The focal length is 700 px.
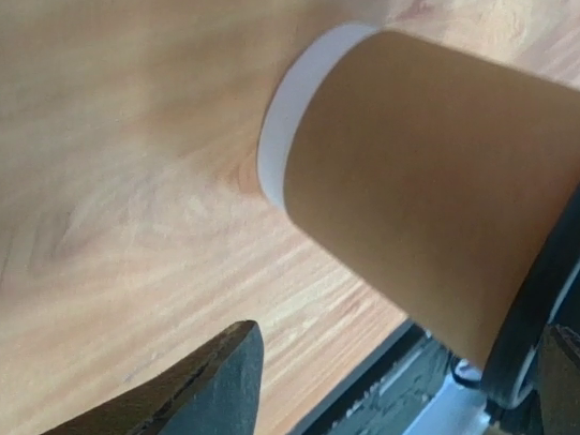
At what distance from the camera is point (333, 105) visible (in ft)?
0.603

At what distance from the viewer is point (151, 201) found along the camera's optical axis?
173mm

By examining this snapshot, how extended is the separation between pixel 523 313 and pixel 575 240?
2.0 centimetres

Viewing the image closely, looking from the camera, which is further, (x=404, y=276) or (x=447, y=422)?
(x=447, y=422)

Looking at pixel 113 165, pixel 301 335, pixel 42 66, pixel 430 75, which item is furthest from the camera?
pixel 301 335

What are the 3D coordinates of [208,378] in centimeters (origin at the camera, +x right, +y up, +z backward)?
(-1.2, -2.5, -10.9)

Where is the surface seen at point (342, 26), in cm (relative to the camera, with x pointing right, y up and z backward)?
(1.6, 5.4, -20.0)

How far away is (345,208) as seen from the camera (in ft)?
0.596

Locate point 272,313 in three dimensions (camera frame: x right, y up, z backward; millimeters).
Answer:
(-5, -35, -256)

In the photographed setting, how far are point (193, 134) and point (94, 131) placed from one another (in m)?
0.029

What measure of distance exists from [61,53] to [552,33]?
0.300m

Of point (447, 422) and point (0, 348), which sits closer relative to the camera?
point (0, 348)

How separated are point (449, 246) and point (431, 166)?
20 millimetres

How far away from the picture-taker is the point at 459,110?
168mm

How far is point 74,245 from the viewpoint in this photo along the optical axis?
0.527 feet

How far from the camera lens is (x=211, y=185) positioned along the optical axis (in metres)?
0.189

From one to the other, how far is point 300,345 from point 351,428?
14.1cm

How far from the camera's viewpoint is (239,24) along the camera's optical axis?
167 millimetres

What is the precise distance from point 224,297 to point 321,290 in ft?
0.225

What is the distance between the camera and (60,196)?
150 mm

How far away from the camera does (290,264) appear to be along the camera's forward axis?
247mm

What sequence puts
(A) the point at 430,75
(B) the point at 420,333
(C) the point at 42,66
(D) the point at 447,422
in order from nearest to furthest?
(C) the point at 42,66 → (A) the point at 430,75 → (B) the point at 420,333 → (D) the point at 447,422

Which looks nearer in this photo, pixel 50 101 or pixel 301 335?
pixel 50 101
